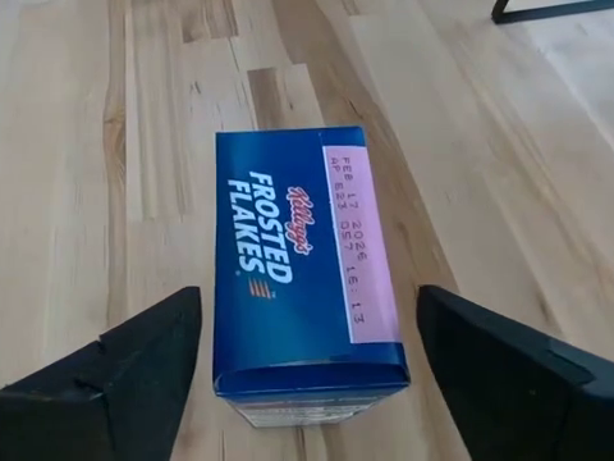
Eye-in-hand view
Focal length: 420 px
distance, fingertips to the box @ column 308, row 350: 1in
